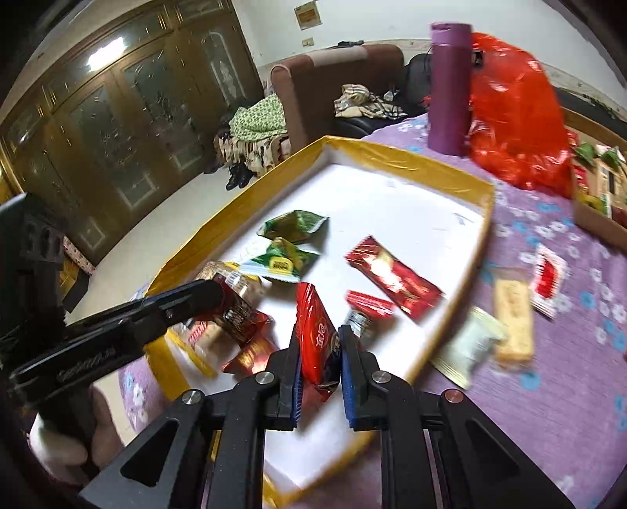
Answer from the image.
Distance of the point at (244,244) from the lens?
25.4 centimetres

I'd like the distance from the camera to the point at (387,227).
22.9 centimetres

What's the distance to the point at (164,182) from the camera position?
233.0 centimetres

